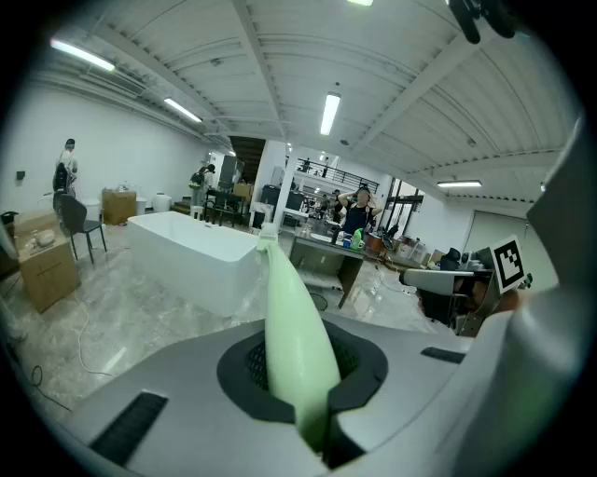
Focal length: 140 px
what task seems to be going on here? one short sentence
A gripper with a pale green finger seems to be working near a white tub in a workshop-like room.

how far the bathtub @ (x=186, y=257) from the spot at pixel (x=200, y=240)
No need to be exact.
2 ft

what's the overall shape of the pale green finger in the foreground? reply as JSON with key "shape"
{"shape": "tapered"}

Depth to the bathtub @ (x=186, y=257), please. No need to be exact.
3 ft

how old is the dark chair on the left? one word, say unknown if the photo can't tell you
Unknown

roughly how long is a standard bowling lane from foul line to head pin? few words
About 18 metres (60 feet)

